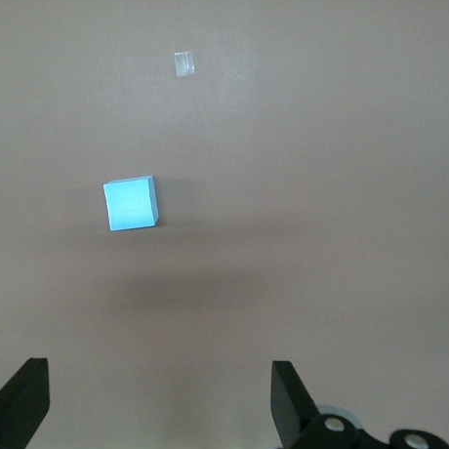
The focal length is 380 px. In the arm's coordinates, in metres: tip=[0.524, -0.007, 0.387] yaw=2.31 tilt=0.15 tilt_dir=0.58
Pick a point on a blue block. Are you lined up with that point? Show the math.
Blue block: pixel (131, 196)
Where the gripper would land: (184, 204)
Error right in the image ≈ -0.066 m
Error up in the image ≈ 0.021 m
Image right, in the arm's axes = (cos(yaw), sin(yaw)) = (cos(2.31), sin(2.31)) = (-0.674, 0.739)
Image up, in the arm's axes = (-sin(yaw), cos(yaw)) = (-0.739, -0.674)
Move = error right · image right + error up · image up = -0.066 · (-0.674, 0.739) + 0.021 · (-0.739, -0.674) = (0.029, -0.063) m
Target = tip + move = (0.524, -0.007) + (0.029, -0.063) = (0.553, -0.070) m
Length of the move = √(0.029² + (-0.063)²) = 0.069 m
Lined up (within 0.02 m)? 0.069 ≥ 0.02, so no
